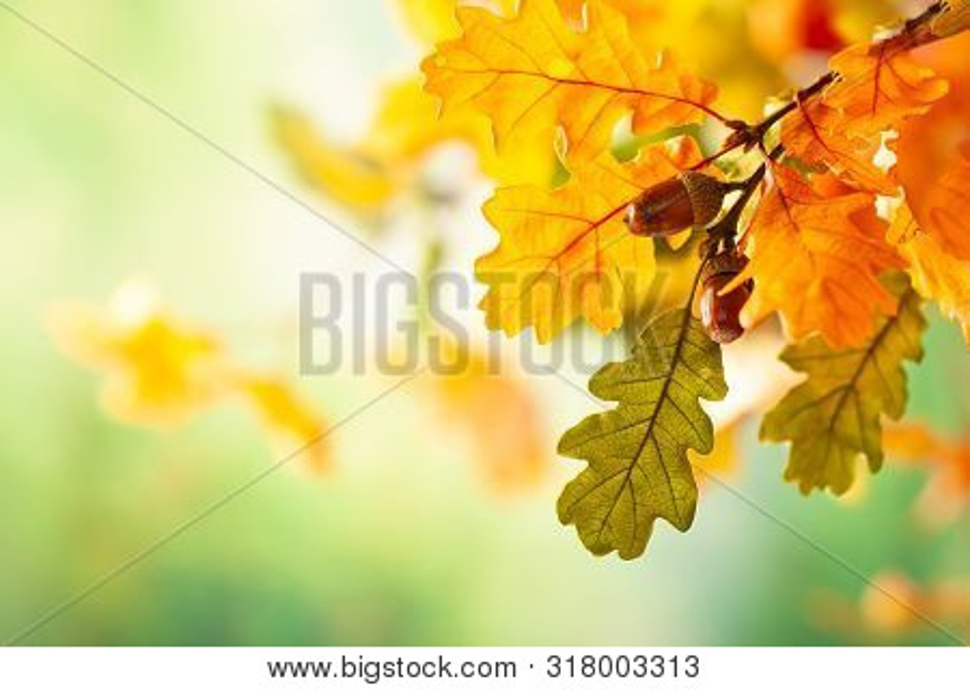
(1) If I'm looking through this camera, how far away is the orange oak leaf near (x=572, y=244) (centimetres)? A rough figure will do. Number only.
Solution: 57
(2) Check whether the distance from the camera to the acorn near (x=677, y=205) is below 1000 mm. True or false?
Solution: True
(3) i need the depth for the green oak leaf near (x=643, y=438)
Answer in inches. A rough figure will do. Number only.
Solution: 23
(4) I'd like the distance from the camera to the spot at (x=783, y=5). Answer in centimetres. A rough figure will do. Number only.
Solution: 81
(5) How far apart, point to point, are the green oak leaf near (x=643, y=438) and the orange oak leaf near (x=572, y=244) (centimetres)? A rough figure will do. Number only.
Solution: 6
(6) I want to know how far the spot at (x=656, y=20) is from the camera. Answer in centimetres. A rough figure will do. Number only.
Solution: 82
